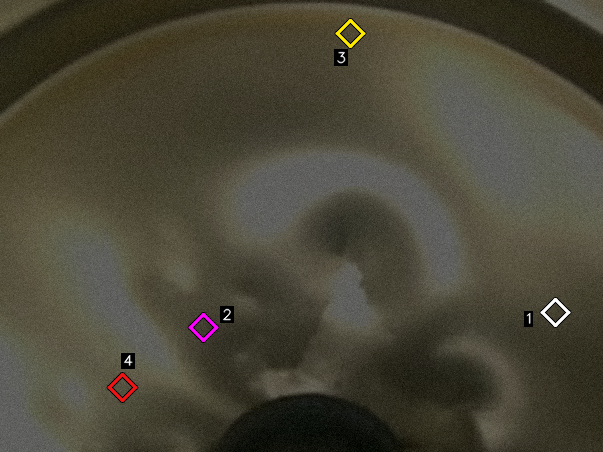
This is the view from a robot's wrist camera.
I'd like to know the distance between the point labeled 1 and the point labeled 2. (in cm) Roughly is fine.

5 cm

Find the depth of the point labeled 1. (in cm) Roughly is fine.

14 cm

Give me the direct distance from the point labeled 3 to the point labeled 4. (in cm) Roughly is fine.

6 cm

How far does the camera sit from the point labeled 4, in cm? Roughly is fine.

14 cm

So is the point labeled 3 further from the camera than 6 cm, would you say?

yes

